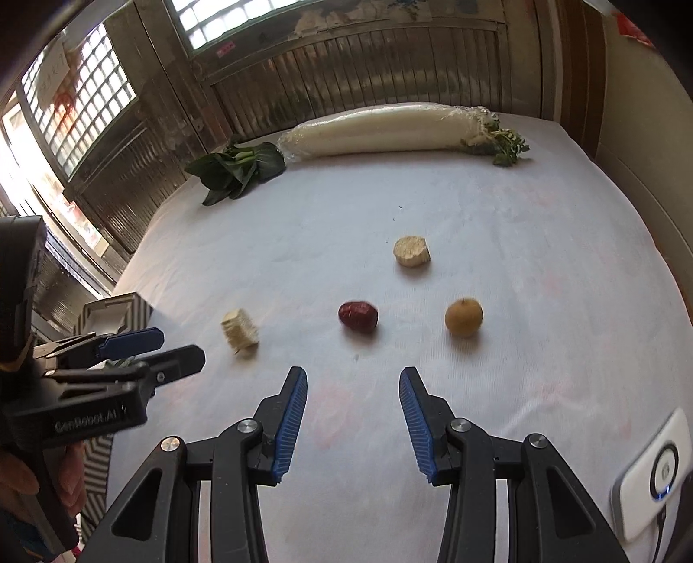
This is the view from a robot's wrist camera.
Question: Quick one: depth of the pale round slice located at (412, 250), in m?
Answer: It's 0.198m away.

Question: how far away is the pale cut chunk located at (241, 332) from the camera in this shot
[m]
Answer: Somewhere near 0.190m.

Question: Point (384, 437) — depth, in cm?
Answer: It's roughly 14.4cm from the lens.

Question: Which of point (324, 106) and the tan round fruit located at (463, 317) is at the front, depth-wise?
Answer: Pretty sure it's the tan round fruit located at (463, 317).

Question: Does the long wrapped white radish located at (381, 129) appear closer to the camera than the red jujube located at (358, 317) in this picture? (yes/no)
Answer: no

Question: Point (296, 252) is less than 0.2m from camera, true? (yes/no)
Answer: no

